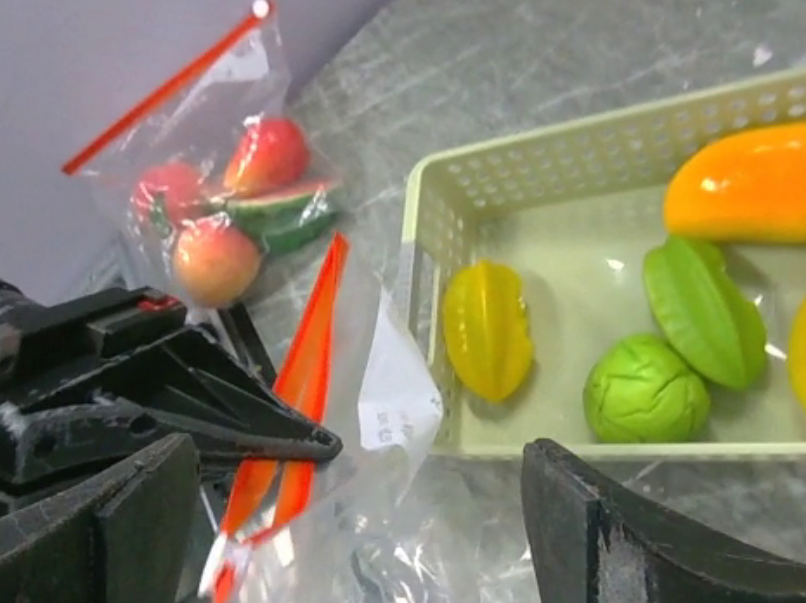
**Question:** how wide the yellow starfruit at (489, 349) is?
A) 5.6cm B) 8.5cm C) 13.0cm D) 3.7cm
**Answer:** A) 5.6cm

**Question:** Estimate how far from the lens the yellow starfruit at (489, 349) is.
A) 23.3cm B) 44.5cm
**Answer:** B) 44.5cm

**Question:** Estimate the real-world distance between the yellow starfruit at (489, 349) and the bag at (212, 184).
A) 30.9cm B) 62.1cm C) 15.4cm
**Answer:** A) 30.9cm

